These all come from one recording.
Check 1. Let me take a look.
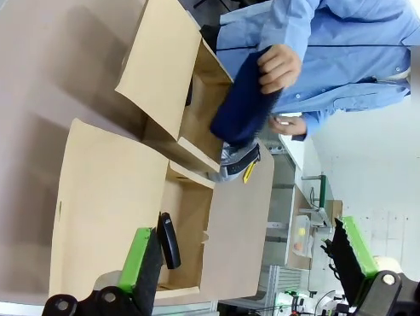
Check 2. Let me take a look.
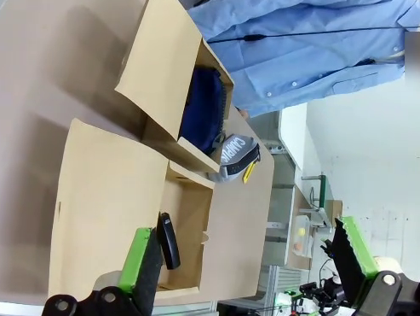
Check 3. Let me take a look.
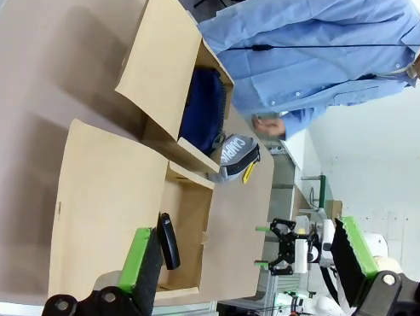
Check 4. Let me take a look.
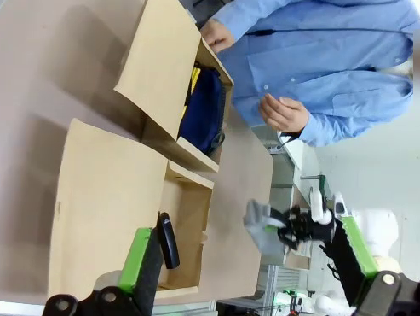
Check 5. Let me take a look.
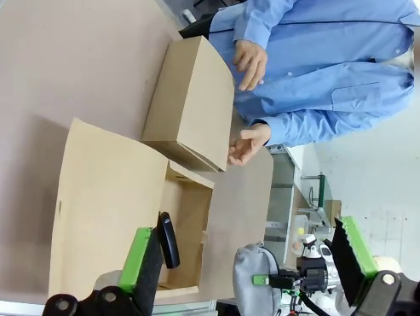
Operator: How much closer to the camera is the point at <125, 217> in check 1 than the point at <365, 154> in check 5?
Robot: 2930 millimeters
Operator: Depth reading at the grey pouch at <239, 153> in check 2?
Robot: 896 millimeters
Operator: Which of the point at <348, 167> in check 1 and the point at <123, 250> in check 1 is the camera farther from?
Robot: The point at <348, 167> in check 1
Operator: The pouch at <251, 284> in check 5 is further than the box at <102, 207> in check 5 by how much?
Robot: 311 millimeters
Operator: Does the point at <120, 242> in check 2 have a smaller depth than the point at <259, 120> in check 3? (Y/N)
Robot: Y
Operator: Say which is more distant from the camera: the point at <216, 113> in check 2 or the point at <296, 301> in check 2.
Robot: The point at <296, 301> in check 2
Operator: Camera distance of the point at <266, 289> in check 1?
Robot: 2075 millimeters
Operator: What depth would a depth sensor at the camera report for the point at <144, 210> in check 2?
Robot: 476 millimeters
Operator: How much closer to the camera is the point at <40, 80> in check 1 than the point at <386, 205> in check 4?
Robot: 2657 millimeters
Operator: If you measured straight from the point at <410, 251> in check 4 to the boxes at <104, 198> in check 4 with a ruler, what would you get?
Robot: 3360 millimeters
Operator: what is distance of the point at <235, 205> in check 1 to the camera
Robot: 986 millimeters
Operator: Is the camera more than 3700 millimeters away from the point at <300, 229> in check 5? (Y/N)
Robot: N
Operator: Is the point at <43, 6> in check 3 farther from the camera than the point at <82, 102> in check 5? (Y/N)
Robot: N
